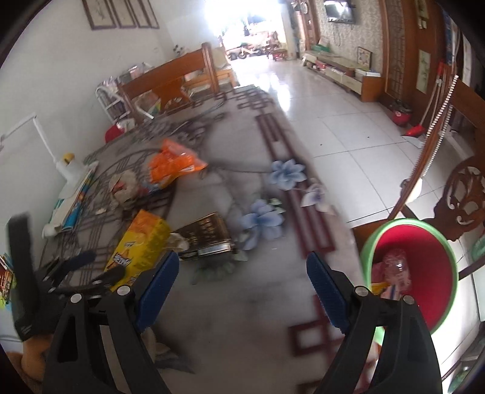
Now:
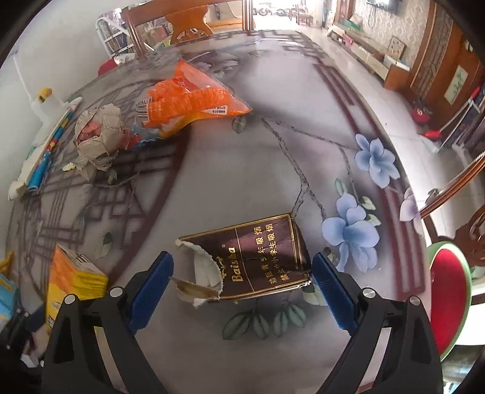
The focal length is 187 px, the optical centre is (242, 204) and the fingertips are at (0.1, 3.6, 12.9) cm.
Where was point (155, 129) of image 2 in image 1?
[156, 184]
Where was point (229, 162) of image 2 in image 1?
[195, 196]
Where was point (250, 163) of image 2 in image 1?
[206, 194]
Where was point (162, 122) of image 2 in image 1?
[159, 180]
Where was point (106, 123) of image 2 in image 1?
[128, 182]
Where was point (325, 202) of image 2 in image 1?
[245, 206]
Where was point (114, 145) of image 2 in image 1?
[135, 194]
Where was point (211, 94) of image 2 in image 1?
[184, 160]
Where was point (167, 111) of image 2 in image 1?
[160, 173]
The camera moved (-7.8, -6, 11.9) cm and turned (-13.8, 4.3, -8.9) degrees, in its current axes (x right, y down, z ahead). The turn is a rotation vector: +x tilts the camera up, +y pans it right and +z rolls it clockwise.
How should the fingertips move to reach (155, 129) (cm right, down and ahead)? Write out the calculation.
In image 1: (156, 184)
Lens distortion: too large to triangulate
Depth: about 15.0 cm
Right of the camera: about -8.1 cm
Down from the camera: about -7.0 cm
From the fingertips = (right, down, depth) - fingertips = (-8.1, -7.0, 15.0) - (0.1, 3.6, 12.9) = (-8.2, -10.6, 2.1) cm
Between the fingers? no
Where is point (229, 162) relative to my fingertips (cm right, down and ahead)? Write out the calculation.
In image 1: (195, 196)
Lens distortion: small
With the camera's turn undone = (195, 196) rotated by (13.8, -4.3, 8.9) degrees = (183, 140)
Parallax in x = 183 - 229 = -46 px
Pixels from centre = 183 - 242 = -59 px
Depth = (focal length * move right - pixels from centre * move ahead) / parallax = (187 * (-7.8) - (-59) * 11.9) / (-46) = (-1458.6 - (-702.1)) / (-46) = -756.5 / (-46) = 16.4 cm
Right of the camera = (x - centre x) * depth / focal length = (229 - 242) * 16.4 / 187 = -1.1 cm
Down from the camera = (y - centre y) * depth / focal length = (162 - 204) * 16.4 / 187 = -3.7 cm
From the fingertips = (right, down, depth) - fingertips = (-1.1, -3.7, 16.4) - (0.1, 3.6, 12.9) = (-1.2, -7.3, 3.5) cm
Between the fingers? no
